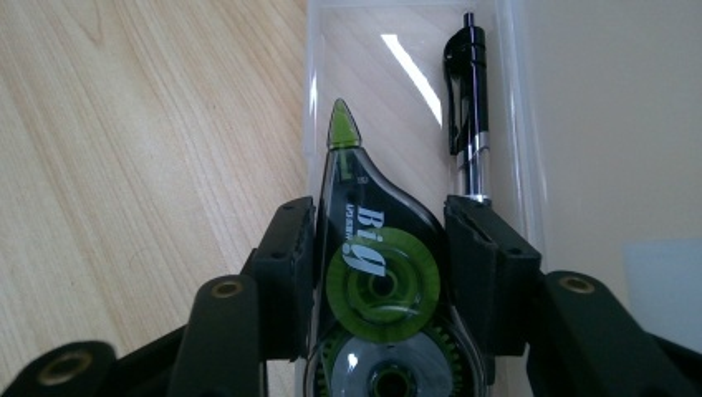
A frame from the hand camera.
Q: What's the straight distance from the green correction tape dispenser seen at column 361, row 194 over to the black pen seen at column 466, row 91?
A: approx 7.2 cm
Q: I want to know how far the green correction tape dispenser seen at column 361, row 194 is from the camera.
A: 9.1 cm from the camera.
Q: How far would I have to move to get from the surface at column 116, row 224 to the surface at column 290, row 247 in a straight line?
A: It's about 10.1 cm.
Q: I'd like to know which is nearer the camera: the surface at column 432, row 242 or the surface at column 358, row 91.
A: Should be the surface at column 432, row 242.
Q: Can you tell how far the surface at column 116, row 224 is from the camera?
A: Roughly 13.8 cm from the viewpoint.
